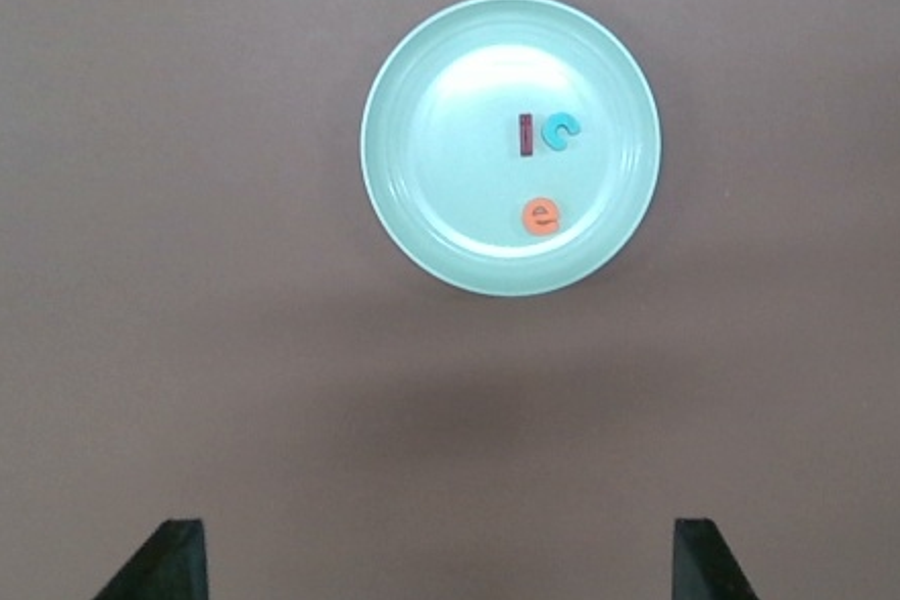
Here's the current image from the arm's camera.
1. To get the tool pointing straight at the green plate @ column 427, row 219, which way do I go and by how much, in centimetres? Reply in plain English.
3.4 cm left and 4.1 cm up to line up with the green plate @ column 427, row 219.
2. Tell me whether the jaws would still fall short of the green plate @ column 427, row 219 once pushed 70 cm along their axis.
No.
